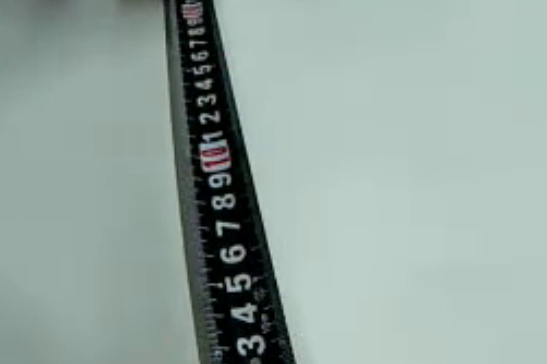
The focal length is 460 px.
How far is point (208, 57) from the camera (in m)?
0.20
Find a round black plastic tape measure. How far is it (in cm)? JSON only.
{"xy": [240, 330], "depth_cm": 12.7}
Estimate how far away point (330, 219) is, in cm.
16.6
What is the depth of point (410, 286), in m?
0.15
